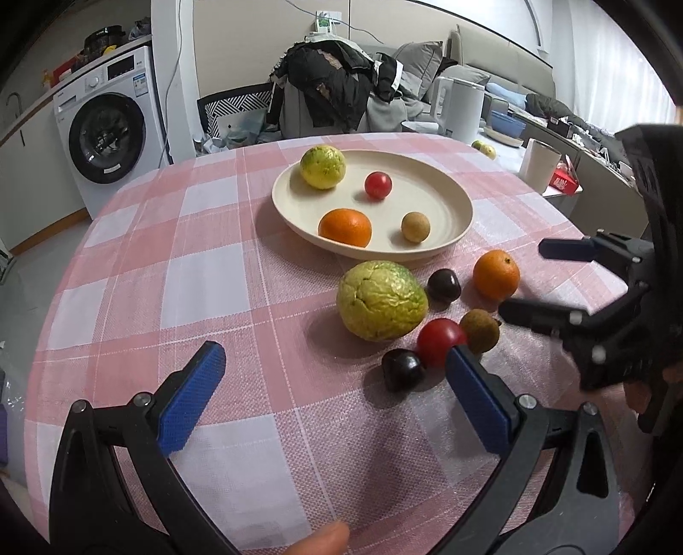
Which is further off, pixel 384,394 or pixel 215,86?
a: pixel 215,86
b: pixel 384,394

a

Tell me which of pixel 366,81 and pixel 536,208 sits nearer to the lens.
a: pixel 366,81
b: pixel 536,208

b

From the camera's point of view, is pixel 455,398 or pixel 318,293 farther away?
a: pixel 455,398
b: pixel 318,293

b

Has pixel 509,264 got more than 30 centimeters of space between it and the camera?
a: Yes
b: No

b

